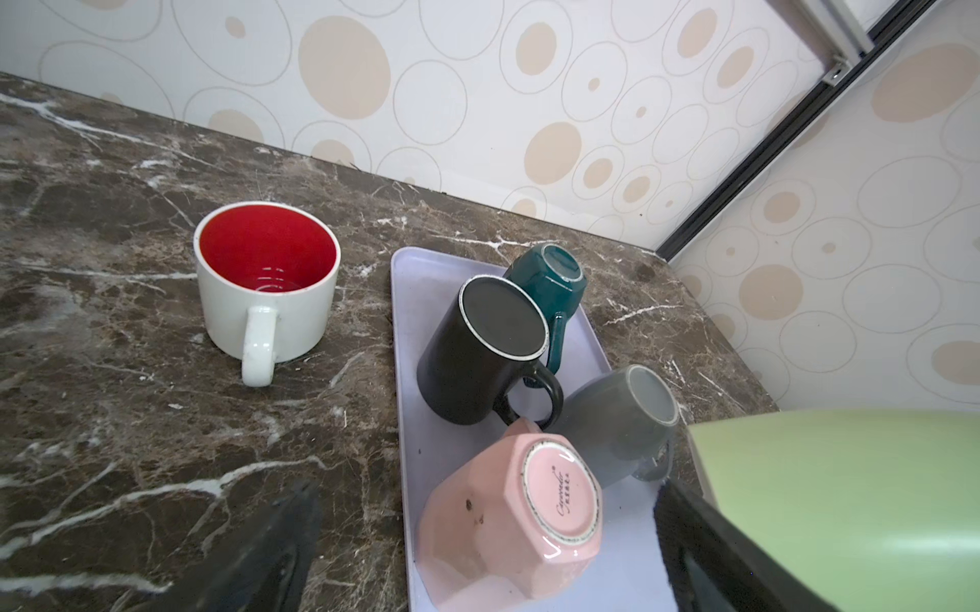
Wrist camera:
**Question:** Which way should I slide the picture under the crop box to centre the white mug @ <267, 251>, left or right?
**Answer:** right

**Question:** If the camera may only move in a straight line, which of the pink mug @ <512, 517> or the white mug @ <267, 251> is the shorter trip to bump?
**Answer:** the pink mug

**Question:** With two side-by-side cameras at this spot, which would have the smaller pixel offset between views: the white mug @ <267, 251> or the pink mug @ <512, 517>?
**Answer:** the white mug

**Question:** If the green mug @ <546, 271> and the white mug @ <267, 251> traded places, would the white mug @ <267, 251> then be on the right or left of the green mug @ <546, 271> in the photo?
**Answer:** right

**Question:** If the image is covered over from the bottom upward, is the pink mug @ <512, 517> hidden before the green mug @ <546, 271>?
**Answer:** yes

